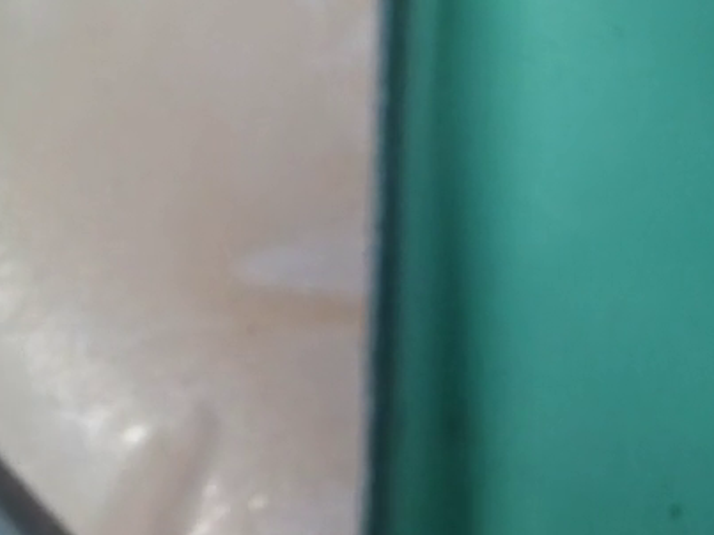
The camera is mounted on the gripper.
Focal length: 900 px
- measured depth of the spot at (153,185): 97mm
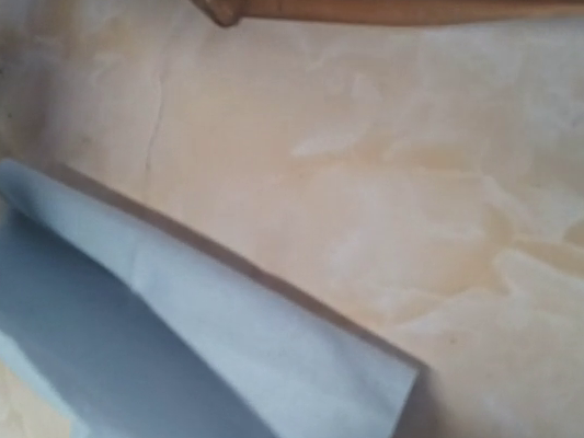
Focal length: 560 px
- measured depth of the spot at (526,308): 115mm
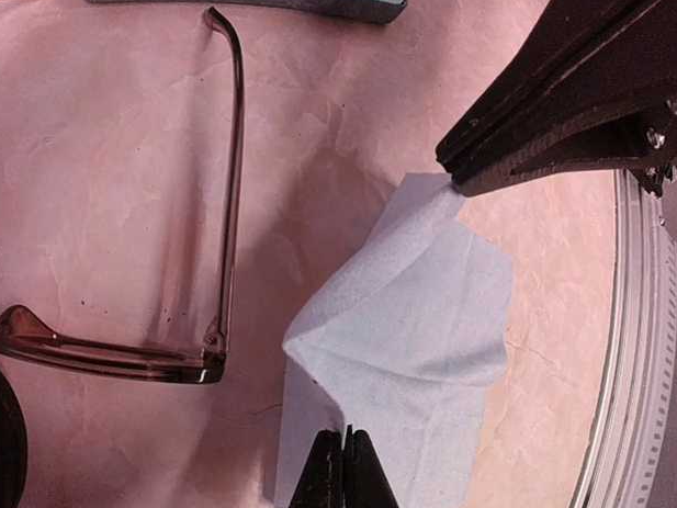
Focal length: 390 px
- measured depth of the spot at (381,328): 140mm
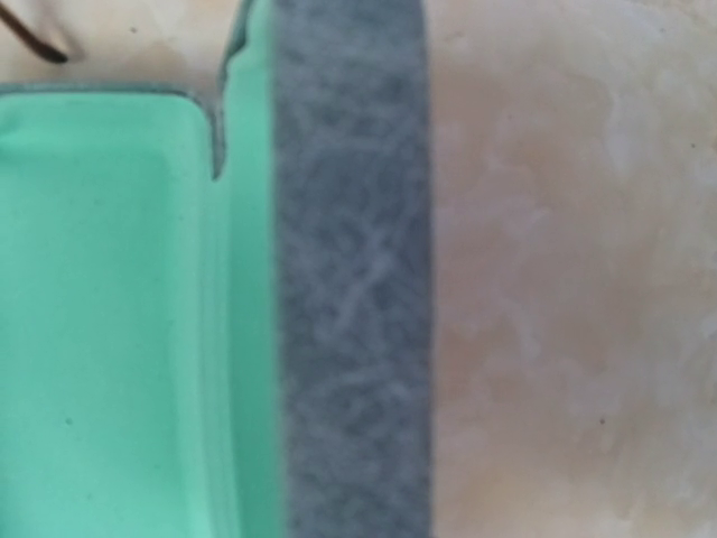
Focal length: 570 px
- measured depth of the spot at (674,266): 176mm
